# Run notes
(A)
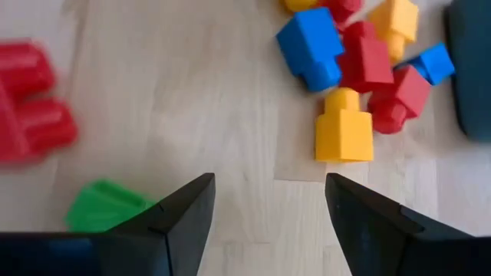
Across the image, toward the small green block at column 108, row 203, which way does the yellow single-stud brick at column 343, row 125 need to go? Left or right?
Left.
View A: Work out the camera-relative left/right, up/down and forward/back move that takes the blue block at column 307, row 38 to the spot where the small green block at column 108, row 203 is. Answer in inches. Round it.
4 inches to the left, 4 inches down, 2 inches back.
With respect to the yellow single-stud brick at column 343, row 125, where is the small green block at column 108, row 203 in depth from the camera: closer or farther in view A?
Closer.
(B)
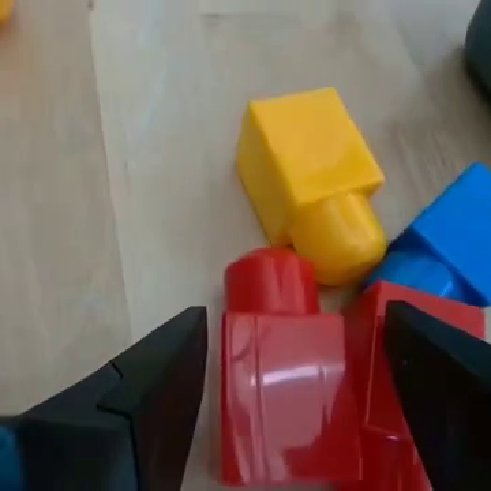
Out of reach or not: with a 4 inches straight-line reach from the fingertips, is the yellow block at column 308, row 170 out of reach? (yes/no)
No.
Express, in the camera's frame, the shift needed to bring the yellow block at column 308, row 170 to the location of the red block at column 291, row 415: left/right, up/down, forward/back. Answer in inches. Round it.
0 inches to the left, 2 inches down, 1 inch back.
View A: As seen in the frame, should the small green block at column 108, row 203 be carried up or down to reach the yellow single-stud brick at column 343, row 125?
Up.
